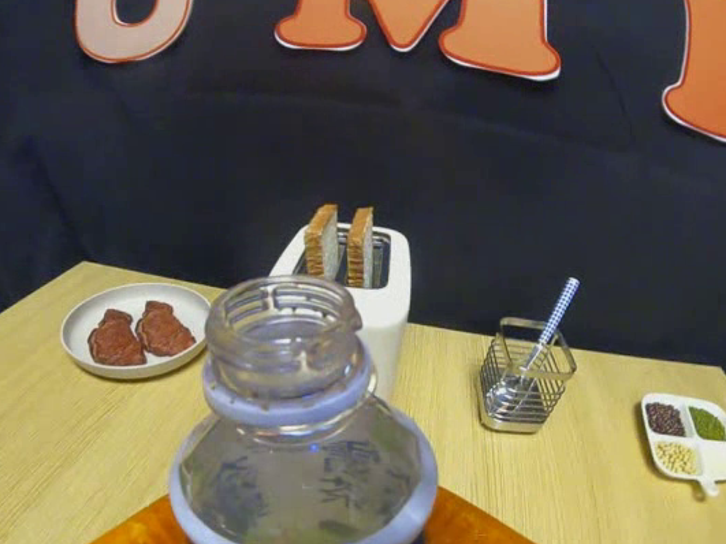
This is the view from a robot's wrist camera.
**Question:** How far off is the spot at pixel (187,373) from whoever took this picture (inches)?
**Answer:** 18.0 inches

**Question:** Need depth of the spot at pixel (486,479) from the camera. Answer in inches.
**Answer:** 14.1 inches

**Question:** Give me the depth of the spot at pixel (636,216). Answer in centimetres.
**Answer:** 51.1 centimetres

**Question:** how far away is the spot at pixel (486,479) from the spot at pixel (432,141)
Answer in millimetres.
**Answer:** 435 millimetres

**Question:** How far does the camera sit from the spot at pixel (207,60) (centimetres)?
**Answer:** 54.5 centimetres

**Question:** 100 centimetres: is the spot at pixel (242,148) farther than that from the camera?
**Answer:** no

